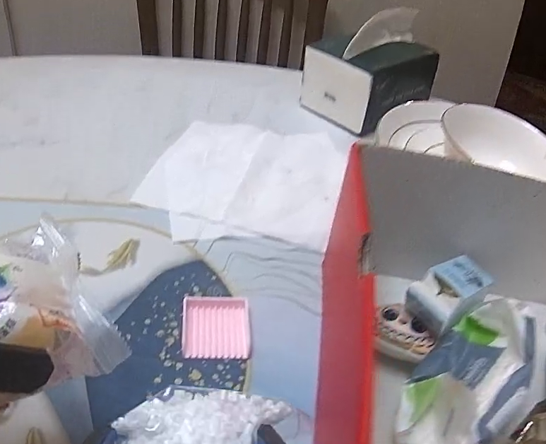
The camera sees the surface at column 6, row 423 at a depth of 262 millimetres.
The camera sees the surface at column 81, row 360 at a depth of 182 millimetres.
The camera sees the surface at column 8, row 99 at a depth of 551 millimetres.
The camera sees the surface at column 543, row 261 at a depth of 361 millimetres.
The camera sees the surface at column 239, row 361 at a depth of 318 millimetres.
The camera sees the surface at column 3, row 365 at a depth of 150 millimetres.
